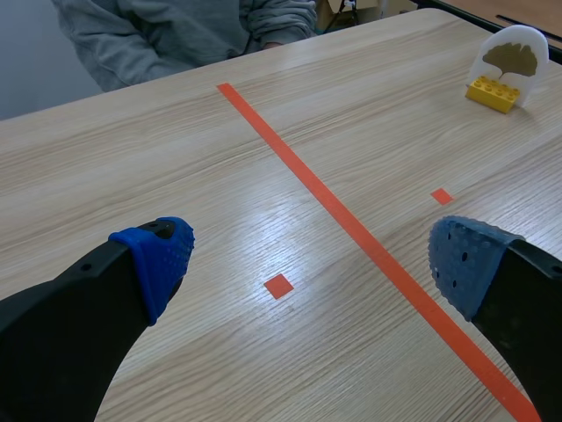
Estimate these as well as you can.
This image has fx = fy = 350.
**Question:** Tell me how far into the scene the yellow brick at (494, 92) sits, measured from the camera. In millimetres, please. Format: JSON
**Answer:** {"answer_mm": 495}

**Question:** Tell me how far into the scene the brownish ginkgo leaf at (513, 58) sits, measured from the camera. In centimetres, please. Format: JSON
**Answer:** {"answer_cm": 47.9}

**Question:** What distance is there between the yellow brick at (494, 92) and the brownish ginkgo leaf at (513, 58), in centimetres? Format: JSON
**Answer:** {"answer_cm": 4.8}

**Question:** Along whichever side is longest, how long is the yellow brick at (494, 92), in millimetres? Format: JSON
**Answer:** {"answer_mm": 67}

